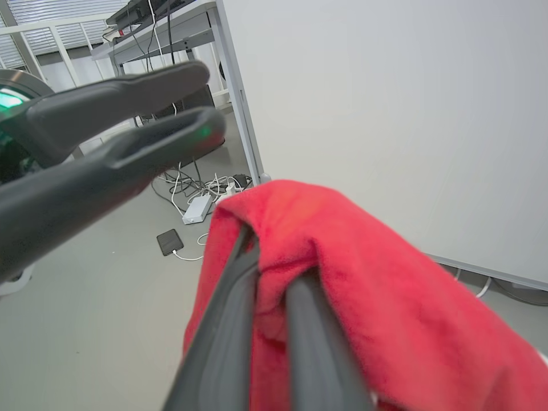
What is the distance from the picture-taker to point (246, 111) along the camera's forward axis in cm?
84.5

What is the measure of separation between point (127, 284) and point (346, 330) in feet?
3.597

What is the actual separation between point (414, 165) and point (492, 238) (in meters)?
0.224

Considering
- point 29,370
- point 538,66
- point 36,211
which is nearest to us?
point 36,211

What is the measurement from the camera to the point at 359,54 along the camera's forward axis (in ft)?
1.846

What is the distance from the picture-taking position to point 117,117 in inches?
4.39

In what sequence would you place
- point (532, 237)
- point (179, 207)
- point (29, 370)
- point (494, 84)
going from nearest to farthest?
point (494, 84), point (532, 237), point (29, 370), point (179, 207)

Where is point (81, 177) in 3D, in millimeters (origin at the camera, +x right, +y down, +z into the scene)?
(-51, -7, 73)

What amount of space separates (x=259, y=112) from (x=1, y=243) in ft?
2.610

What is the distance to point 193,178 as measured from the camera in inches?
69.09

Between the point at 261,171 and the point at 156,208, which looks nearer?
the point at 261,171

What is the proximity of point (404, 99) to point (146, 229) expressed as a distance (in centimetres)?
119.2

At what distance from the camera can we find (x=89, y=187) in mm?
73

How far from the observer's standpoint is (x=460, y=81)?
18.97 inches

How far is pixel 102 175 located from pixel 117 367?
0.834 m

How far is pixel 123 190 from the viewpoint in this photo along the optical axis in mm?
78

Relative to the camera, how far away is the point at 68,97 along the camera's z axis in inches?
4.06

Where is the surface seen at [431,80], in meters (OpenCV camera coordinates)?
(0.292, -0.232, 0.509)

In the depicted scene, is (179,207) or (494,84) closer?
(494,84)

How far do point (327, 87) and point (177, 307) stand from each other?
0.734 meters

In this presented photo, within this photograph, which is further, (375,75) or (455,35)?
(375,75)

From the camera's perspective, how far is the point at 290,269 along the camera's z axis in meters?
0.078

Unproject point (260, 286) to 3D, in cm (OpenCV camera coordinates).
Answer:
(-0.4, 2.2, 7.8)
